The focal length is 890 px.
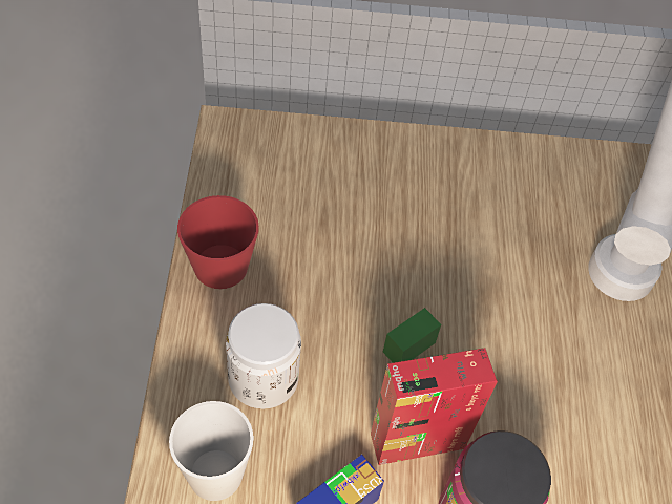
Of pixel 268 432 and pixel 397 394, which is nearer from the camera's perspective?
pixel 397 394

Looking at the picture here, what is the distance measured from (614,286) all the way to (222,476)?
52.3cm

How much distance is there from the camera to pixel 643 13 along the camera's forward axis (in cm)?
251.6

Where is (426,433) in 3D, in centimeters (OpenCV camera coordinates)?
(9.1, 18.1, 88.5)

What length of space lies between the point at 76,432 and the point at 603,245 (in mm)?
1081

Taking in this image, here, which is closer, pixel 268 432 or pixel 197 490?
pixel 197 490

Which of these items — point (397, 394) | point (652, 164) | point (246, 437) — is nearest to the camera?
point (397, 394)

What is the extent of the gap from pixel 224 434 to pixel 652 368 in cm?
49.8

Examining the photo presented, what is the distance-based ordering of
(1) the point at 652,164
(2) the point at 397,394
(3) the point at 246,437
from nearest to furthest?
1. (2) the point at 397,394
2. (3) the point at 246,437
3. (1) the point at 652,164

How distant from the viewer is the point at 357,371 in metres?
0.994

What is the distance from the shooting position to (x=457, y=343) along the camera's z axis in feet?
3.355

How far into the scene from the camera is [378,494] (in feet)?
2.920

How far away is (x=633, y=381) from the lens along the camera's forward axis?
101.0 centimetres

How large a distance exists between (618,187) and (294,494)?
600 mm

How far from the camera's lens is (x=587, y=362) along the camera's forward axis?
3.346 ft

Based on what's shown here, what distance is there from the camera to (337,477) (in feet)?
2.833

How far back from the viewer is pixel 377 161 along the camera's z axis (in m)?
1.174

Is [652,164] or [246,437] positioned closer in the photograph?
[246,437]

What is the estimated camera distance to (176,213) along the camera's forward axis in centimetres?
199.8

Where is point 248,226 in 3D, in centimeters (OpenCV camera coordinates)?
(-10.2, -3.0, 103.0)

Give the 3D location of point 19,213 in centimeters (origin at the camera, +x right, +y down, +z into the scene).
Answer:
(-70.2, -8.5, 196.8)

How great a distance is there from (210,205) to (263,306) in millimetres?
172

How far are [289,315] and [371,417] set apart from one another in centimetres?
15.3
